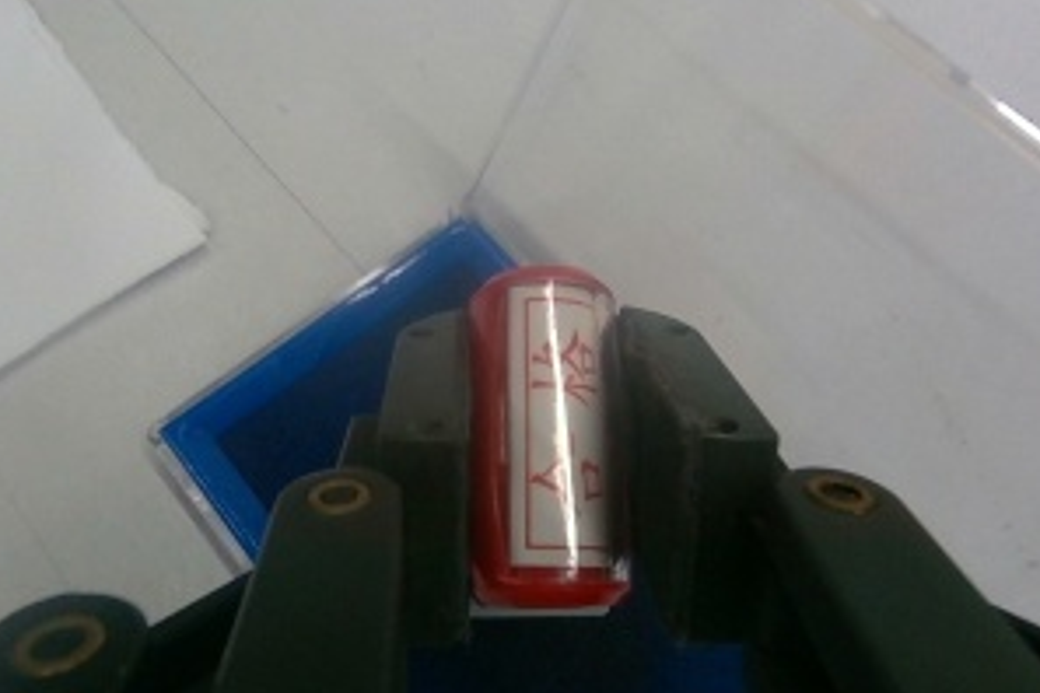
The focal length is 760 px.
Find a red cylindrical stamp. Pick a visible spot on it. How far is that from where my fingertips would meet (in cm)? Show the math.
Where the fingertips would meet: at (535, 375), depth ≈ 11.2 cm
Red cylindrical stamp: at (544, 481), depth ≈ 8.7 cm
Forward = object depth - fingertip depth = 8.7 - 11.2 = -2.5 cm
Right of the fingertips ≈ -0.1 cm
Down from the fingertips ≈ 1.1 cm
Total distance = sqrt(forward^2 + right^2 + down^2) = sqrt((-2.5)^2 + (-0.1)^2 + 1.1^2) = 2.7 cm
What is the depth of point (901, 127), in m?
0.216
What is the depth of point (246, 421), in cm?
15.5
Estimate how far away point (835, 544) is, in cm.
6.3
